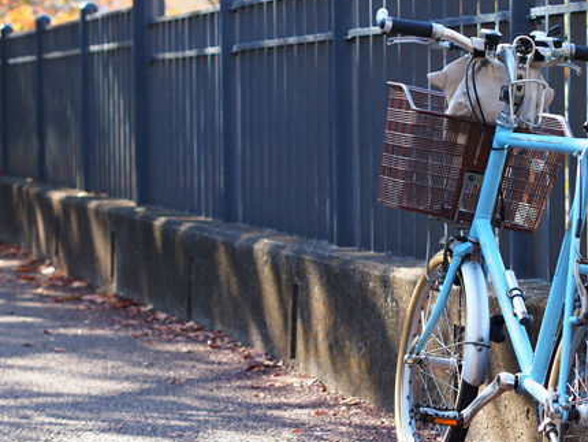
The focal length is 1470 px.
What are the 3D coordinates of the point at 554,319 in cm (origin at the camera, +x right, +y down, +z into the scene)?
(80, 30, 451)

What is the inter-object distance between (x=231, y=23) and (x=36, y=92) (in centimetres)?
510

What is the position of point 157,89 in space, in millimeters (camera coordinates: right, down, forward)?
(-938, -905, 10139)

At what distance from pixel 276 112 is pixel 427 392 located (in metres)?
3.00

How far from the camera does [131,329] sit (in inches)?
355

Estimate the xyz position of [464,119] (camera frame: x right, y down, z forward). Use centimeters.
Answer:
(57, -34, 496)

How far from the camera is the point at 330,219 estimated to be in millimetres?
7525

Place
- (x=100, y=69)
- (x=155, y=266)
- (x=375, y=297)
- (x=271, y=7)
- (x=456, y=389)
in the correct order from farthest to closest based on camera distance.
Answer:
(x=100, y=69), (x=155, y=266), (x=271, y=7), (x=375, y=297), (x=456, y=389)

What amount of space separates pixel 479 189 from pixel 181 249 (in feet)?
13.8

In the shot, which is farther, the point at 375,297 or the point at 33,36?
the point at 33,36

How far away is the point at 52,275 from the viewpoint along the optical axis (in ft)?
38.8

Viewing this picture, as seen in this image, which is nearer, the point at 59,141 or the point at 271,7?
the point at 271,7

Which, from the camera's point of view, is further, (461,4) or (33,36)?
(33,36)

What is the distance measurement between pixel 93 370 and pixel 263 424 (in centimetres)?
164

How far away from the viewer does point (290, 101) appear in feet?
26.0

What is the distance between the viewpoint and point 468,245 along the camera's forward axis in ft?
16.6

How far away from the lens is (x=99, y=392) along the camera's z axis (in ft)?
23.0

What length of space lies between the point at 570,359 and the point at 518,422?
1105mm

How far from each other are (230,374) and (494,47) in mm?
3048

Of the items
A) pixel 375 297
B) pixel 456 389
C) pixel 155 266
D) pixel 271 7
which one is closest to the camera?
pixel 456 389

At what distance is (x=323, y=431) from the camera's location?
6093 mm

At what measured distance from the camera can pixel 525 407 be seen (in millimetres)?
5339

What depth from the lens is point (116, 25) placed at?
11.0 m
